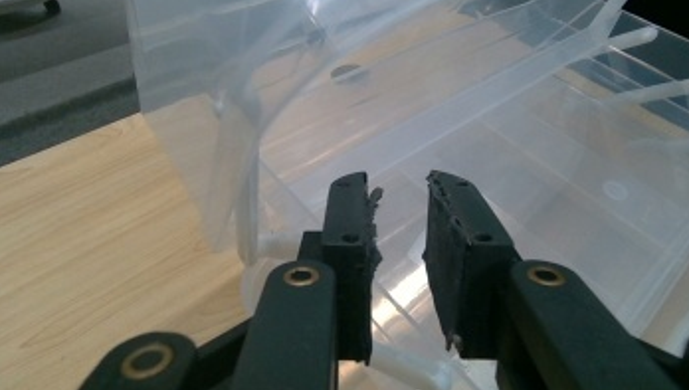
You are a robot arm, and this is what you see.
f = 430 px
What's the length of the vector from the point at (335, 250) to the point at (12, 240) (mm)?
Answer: 376 millimeters
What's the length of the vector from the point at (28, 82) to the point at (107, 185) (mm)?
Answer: 1277 millimeters
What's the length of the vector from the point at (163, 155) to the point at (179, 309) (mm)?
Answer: 166 millimeters
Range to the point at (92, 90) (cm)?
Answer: 134.7 centimeters
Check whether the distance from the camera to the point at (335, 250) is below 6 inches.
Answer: Yes
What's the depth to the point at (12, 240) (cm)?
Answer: 34.7 centimeters
